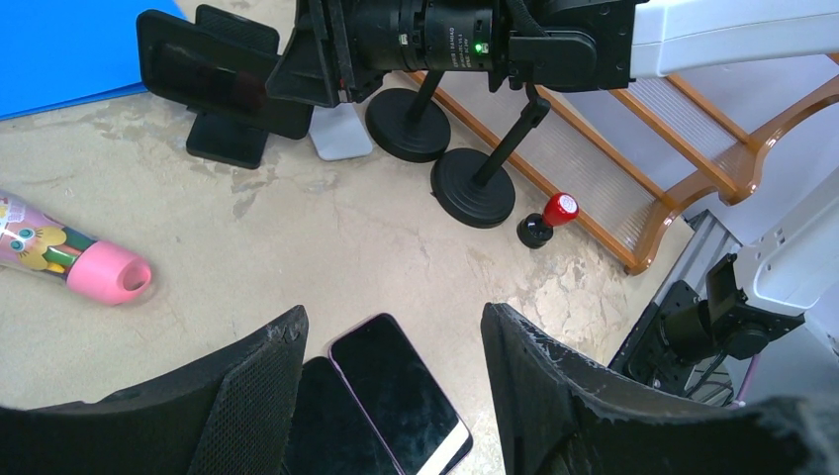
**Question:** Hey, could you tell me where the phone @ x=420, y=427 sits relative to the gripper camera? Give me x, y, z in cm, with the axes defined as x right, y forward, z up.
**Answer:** -0.4, 36.7, -16.1

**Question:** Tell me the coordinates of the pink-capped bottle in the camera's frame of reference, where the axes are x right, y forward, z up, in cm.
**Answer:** -26.5, 29.3, -0.4

